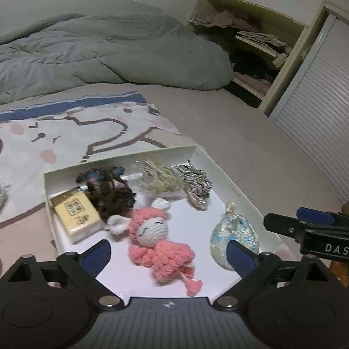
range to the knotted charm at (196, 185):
35.7 centimeters
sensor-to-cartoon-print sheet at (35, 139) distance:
35.0 centimeters
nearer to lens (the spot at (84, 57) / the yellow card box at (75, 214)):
the yellow card box at (75, 214)
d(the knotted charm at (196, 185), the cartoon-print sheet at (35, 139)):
34.8 centimeters
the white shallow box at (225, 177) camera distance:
39.1 centimeters
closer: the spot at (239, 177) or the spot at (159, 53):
the spot at (239, 177)
